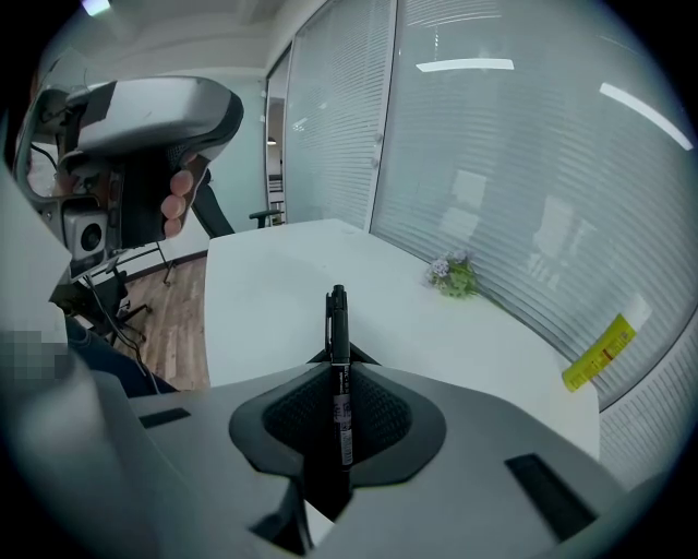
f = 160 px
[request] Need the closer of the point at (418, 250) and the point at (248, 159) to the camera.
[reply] The point at (418, 250)
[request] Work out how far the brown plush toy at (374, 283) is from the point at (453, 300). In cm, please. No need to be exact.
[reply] Not visible
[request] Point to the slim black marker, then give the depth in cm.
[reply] (339, 329), 11 cm
